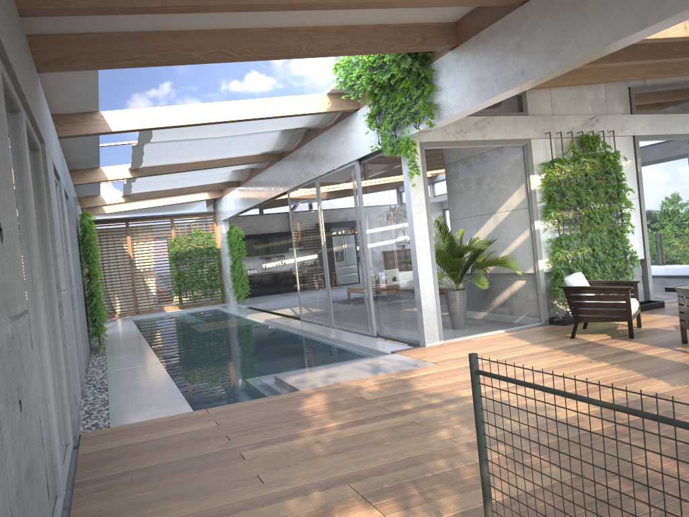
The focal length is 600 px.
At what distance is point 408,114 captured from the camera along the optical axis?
287 inches

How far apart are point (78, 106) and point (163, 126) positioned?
41.2 inches

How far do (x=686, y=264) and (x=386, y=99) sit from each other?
19.0 ft

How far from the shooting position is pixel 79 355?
6751 mm

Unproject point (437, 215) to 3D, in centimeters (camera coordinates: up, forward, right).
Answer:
(57, 789, 122)

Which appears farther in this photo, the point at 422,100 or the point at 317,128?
the point at 317,128

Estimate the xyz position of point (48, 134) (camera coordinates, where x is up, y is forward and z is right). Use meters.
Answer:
(1.11, 5.36, -2.66)

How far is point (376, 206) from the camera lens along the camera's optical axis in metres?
8.88

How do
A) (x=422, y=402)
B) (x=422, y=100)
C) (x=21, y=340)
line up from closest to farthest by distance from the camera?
1. (x=21, y=340)
2. (x=422, y=402)
3. (x=422, y=100)

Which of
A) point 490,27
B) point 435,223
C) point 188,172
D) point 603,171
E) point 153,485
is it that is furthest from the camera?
point 188,172

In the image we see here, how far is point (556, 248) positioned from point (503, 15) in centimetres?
372

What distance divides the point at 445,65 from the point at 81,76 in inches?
152

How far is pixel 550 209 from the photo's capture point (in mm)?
8311

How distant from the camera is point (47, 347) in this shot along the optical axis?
3.67 m

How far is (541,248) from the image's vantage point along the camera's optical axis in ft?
27.8

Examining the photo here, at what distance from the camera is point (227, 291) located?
1966 centimetres

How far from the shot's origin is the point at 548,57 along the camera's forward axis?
519 centimetres

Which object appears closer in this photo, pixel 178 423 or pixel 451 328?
pixel 178 423

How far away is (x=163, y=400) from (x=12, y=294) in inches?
167

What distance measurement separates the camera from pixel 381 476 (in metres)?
3.53

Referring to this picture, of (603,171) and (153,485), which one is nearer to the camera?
(153,485)

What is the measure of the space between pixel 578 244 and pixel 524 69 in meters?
3.85

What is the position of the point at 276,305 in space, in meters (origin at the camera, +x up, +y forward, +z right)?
(-1.35, 16.95, -1.94)
